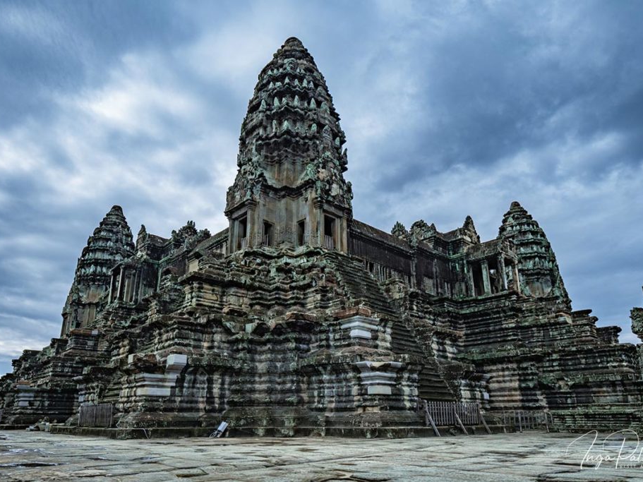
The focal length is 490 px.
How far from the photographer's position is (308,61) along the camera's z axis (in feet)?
117

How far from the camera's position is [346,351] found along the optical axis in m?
20.0

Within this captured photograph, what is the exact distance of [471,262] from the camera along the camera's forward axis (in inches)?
1543

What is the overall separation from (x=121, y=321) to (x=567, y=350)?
31896 mm

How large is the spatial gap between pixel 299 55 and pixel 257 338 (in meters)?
22.3

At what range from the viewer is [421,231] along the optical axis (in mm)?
41112

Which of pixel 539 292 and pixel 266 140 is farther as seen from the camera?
pixel 539 292

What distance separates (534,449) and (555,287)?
39631mm

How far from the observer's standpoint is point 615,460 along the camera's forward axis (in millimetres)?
8832

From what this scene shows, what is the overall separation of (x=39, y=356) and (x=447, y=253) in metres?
37.8

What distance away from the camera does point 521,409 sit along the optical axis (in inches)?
1100

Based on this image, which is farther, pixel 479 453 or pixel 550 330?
pixel 550 330

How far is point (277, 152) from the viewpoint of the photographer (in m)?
31.4

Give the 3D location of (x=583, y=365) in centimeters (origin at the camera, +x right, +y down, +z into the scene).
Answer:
(1493, 712, 2794)

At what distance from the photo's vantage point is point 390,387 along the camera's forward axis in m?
19.0

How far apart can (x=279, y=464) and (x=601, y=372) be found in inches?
960

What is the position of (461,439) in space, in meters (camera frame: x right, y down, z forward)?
(4.65, 6.56, 16.20)

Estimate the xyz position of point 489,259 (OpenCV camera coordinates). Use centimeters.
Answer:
(1308, 143, 3812)

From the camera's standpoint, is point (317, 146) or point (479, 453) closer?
point (479, 453)

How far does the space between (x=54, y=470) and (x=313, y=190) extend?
22.5m

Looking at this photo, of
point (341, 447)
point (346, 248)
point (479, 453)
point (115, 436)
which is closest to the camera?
point (479, 453)

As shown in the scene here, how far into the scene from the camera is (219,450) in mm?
11722

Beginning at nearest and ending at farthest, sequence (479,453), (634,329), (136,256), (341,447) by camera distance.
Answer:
(479,453)
(341,447)
(634,329)
(136,256)
